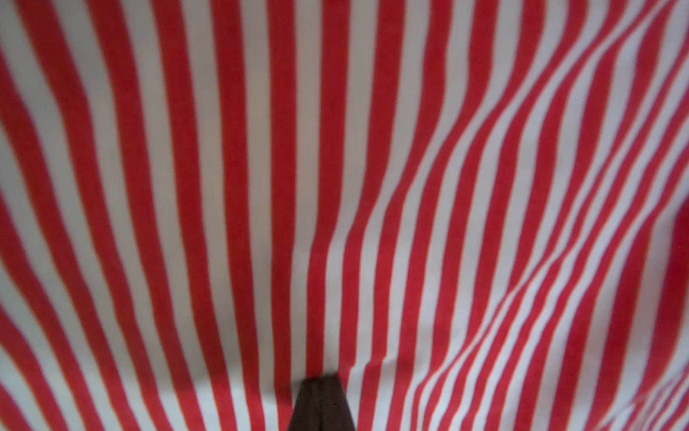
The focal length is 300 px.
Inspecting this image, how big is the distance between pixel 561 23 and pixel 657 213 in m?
0.064

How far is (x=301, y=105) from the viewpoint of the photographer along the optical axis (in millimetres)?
67

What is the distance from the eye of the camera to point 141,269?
2.79 inches

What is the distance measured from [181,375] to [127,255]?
1.46 inches

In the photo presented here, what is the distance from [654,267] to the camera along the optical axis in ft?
0.332

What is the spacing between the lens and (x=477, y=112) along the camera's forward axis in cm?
7.4

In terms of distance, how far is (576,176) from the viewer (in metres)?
0.085

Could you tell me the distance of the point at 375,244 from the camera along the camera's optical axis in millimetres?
81

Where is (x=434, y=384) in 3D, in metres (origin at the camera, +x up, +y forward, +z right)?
(-0.055, 0.102, 0.030)

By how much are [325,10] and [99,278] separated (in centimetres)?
8.0

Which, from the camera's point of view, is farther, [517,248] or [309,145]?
[517,248]

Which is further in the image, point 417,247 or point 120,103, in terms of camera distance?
point 417,247

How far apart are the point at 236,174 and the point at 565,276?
4.09 inches

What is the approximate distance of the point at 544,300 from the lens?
0.331ft

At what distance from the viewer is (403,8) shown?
0.064m

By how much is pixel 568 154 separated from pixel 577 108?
0.011 m

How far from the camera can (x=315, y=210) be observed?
75 mm

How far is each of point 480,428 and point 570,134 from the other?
10.1cm

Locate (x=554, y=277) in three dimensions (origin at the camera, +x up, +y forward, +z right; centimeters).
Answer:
(-1.8, 9.8, 6.6)

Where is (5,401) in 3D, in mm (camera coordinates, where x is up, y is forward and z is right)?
(-48, 72, -94)
